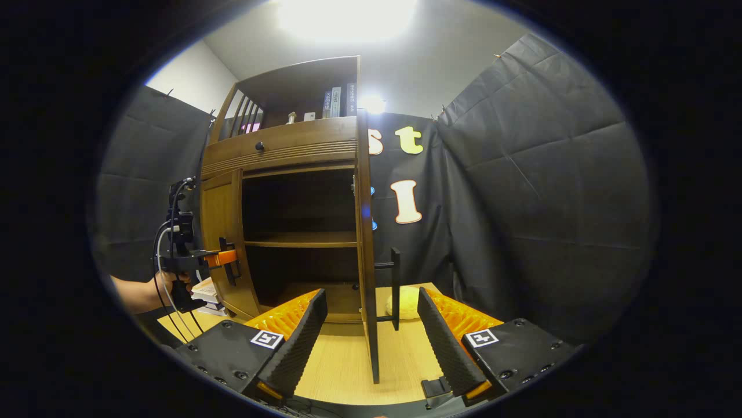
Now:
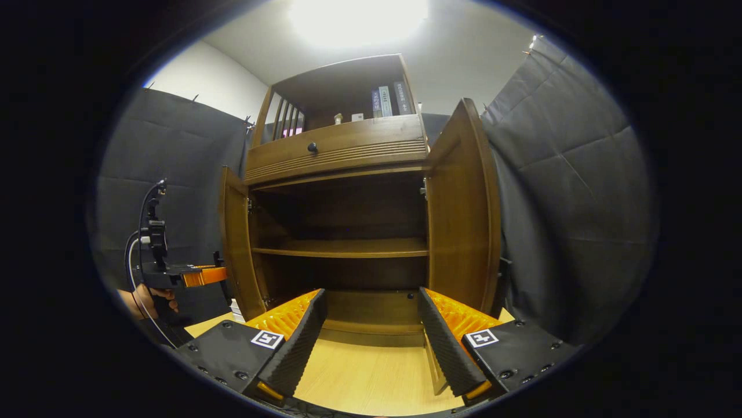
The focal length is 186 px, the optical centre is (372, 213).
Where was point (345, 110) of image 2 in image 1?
[299, 109]
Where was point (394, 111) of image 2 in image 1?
[341, 112]
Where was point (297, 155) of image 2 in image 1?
[247, 153]
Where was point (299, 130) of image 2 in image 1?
[256, 126]
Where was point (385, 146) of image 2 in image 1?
[322, 146]
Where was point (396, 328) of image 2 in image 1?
[339, 317]
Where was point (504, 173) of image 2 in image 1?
[453, 172]
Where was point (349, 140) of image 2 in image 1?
[292, 140]
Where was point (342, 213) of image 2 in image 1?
[290, 207]
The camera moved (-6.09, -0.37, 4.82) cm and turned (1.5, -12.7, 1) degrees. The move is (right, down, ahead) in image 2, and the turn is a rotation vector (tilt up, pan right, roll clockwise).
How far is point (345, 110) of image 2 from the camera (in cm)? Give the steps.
Match in image 1: (299, 109)
Lens distortion: too large to triangulate
Depth by eye ≈ 75.9 cm
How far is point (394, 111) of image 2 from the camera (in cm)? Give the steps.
Match in image 1: (341, 112)
Lens distortion: too large to triangulate
Depth by eye ≈ 55.0 cm
